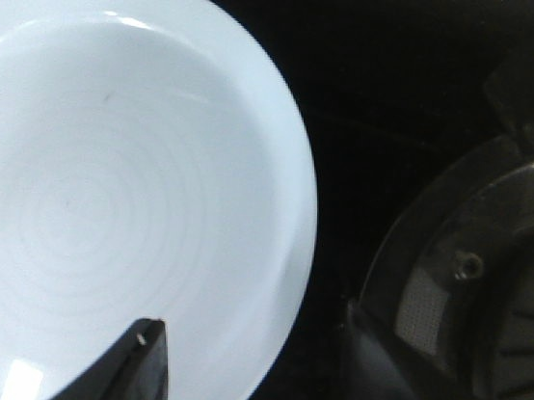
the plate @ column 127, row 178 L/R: left
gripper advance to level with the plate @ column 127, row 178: 3 inches
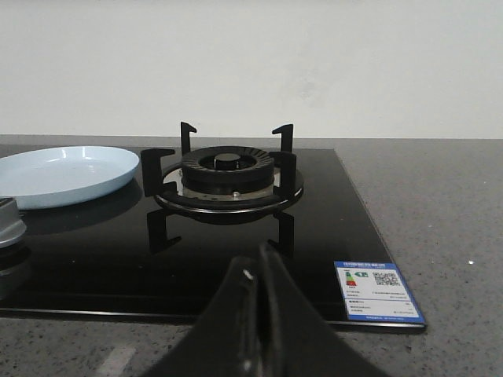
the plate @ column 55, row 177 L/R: left
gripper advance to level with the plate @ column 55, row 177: 14 inches
